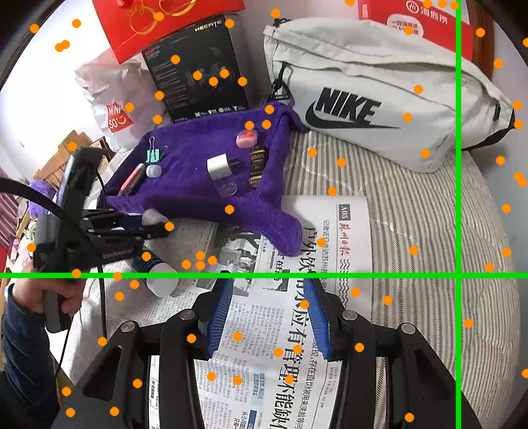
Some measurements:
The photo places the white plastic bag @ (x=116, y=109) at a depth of 314 mm.
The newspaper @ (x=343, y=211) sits 207 mm from the camera.
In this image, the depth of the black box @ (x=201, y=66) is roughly 301 mm.
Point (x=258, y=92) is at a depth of 421 mm.
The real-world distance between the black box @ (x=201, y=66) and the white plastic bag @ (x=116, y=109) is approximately 227 mm.
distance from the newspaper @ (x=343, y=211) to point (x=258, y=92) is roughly 392 mm
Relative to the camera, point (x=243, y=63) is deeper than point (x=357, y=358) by 269 mm.
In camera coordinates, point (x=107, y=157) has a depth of 647 mm.
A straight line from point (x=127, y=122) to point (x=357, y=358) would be 551 mm long.
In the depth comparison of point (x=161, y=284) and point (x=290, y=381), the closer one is point (x=290, y=381).
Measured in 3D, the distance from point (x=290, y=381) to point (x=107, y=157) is 982 mm.
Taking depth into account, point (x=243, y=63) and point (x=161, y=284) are 423 mm apart.
